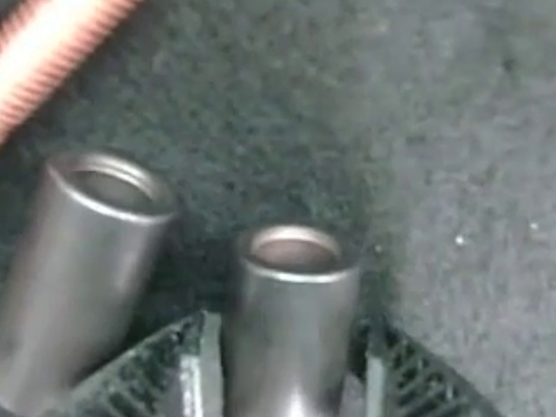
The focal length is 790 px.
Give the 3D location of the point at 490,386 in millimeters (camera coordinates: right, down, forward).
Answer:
(35, 29, 131)

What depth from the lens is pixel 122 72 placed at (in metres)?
0.112

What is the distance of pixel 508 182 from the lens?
0.387 ft

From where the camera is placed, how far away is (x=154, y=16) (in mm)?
109

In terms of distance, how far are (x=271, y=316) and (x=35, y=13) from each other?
0.050 metres

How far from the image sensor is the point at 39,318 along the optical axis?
0.351 feet

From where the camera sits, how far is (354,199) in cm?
11.9

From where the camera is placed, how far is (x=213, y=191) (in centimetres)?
11.9

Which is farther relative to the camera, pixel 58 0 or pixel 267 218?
pixel 267 218

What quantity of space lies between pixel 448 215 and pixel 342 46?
0.030 meters

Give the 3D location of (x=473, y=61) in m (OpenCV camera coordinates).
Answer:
(0.027, -0.020, 0.111)

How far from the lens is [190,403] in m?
0.109

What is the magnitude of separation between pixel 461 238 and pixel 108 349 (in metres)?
0.055

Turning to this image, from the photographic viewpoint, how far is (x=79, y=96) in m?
0.114

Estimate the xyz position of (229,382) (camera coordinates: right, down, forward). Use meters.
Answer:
(-0.007, 0.025, 0.113)

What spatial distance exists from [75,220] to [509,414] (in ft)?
0.260

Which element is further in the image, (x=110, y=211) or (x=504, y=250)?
(x=504, y=250)

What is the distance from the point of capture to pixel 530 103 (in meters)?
0.114

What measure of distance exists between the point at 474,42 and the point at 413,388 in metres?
0.048

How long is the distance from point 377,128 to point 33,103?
0.048 meters
